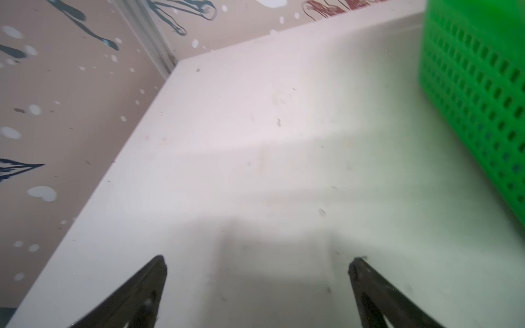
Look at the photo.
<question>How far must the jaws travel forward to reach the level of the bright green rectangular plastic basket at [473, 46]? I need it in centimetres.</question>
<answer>7.1 centimetres</answer>
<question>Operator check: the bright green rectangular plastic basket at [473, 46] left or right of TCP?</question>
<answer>right</answer>
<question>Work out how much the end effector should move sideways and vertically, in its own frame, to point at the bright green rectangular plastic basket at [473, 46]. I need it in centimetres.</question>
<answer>13.4 centimetres to the right; 9.7 centimetres up</answer>
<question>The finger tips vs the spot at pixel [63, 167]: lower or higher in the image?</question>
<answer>lower</answer>
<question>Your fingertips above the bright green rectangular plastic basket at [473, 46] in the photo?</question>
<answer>no</answer>
